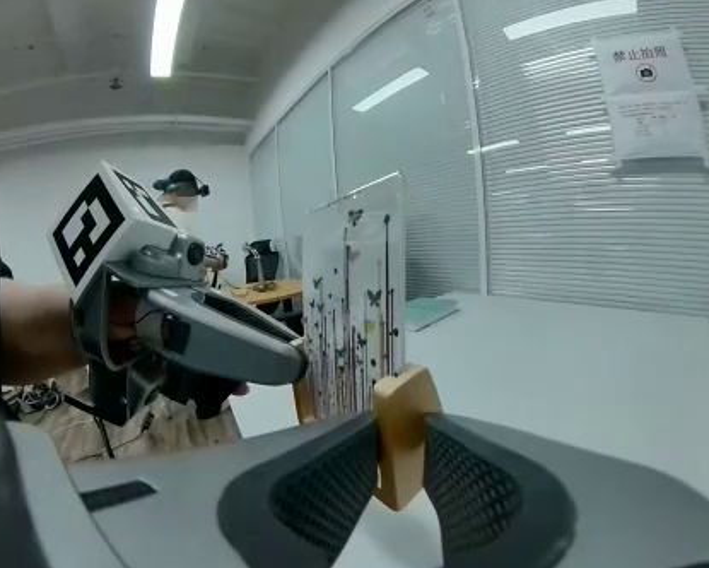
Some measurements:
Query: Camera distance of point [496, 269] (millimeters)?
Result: 999 millimeters
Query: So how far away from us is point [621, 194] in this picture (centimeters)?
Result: 55 centimeters
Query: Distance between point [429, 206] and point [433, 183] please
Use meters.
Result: 0.11 meters
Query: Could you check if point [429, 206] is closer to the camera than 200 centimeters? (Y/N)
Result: Y
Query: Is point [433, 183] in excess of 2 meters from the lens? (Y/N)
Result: N
